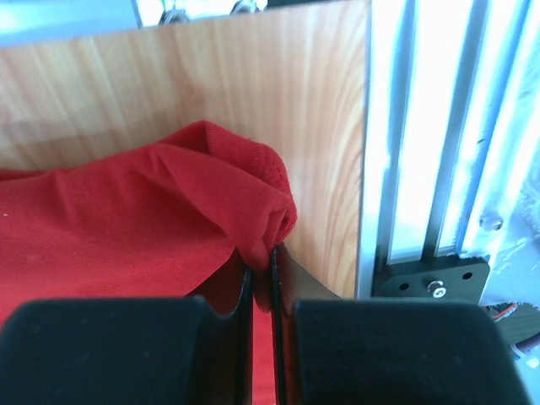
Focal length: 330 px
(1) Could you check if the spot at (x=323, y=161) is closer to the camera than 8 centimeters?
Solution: nope
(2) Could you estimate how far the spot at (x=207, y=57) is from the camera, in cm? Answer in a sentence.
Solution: That's 13.0 centimeters.
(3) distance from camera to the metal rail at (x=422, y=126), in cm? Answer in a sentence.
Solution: That's 15.5 centimeters.
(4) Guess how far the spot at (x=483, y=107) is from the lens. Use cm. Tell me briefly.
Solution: 15.3 centimeters or so.
